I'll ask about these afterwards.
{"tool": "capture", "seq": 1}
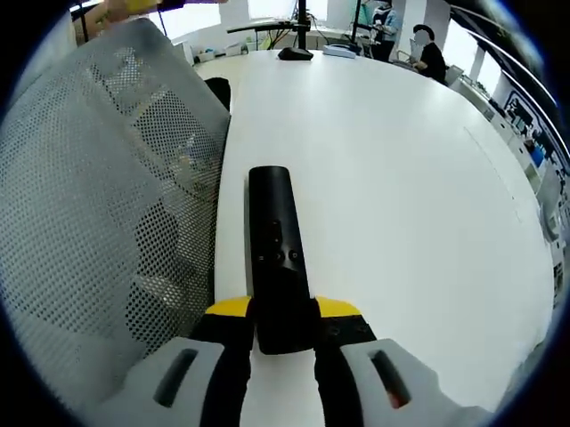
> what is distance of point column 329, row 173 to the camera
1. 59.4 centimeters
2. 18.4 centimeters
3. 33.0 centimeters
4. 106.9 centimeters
2
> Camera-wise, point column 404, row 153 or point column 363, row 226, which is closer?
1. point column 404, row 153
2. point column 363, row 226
2
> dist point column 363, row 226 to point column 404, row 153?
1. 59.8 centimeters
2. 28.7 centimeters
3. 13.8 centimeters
3
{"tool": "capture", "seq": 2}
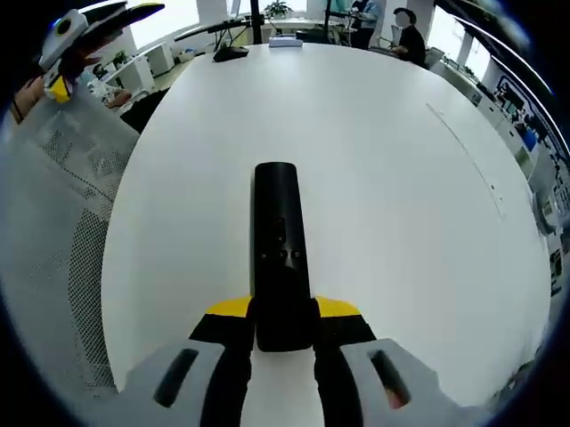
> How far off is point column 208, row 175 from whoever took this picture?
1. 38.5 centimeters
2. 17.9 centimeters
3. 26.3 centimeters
2
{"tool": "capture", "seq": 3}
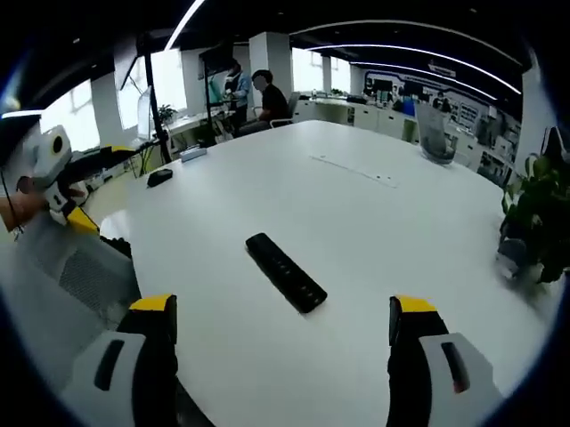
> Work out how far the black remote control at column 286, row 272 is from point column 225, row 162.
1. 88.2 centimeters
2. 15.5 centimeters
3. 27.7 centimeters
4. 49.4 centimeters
4
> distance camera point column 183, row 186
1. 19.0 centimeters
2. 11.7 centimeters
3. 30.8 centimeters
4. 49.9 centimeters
4
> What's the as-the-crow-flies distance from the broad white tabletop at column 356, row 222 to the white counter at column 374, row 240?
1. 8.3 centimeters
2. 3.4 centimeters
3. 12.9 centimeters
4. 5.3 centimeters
4
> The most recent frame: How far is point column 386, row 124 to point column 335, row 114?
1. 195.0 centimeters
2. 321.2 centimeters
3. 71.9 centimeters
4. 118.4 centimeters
4
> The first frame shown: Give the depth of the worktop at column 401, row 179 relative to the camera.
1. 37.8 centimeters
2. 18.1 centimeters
2
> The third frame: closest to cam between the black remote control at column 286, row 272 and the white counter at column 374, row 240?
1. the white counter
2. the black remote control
2
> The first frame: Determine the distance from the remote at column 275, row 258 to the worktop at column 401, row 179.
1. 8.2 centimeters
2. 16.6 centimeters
2
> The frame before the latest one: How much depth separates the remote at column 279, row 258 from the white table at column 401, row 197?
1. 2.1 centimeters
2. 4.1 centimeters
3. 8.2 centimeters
2
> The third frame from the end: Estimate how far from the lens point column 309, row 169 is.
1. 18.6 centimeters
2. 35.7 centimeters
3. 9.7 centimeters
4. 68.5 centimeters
1
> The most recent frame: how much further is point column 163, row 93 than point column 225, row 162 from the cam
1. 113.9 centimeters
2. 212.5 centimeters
2
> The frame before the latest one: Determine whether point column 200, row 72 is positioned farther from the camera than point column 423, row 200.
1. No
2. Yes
2
